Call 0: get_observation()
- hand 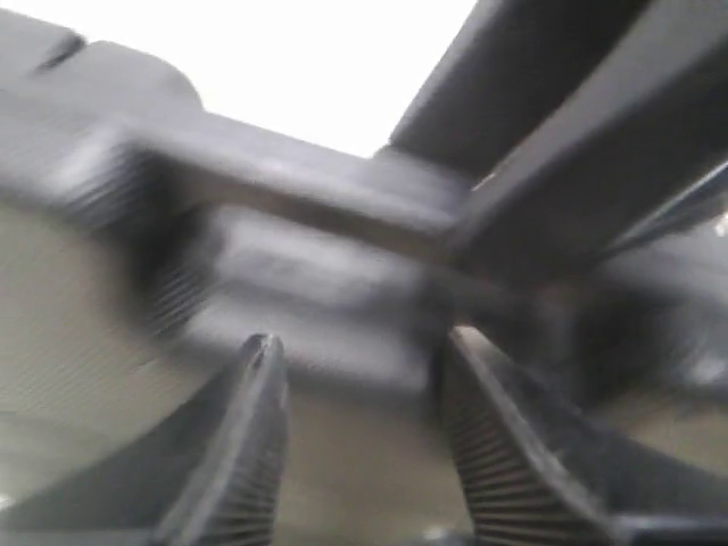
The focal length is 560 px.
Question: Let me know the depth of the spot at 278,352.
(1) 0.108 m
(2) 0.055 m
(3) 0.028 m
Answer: 1

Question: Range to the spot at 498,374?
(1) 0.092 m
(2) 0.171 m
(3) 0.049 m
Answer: 1

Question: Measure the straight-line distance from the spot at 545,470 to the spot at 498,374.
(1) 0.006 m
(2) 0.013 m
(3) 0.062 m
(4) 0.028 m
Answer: 4

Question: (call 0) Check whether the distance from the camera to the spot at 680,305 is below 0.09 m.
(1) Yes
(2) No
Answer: 2

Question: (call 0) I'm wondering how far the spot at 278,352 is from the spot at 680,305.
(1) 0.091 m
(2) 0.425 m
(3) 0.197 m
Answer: 1

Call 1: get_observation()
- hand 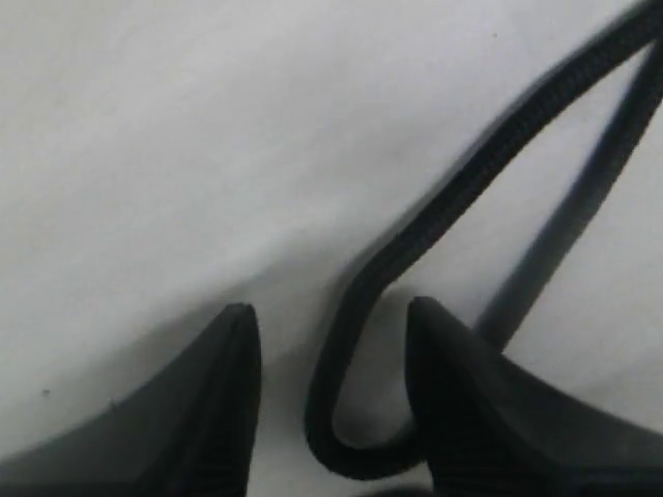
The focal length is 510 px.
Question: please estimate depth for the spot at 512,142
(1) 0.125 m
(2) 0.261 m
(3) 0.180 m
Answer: 1

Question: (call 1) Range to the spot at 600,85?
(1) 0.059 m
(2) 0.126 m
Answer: 2

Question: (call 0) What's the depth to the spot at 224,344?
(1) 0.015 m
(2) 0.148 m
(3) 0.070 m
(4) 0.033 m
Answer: 2

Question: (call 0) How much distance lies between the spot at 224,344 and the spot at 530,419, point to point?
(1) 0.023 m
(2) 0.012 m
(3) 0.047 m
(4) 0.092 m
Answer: 4

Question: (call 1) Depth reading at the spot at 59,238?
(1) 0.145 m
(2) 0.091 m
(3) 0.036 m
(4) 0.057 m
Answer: 1

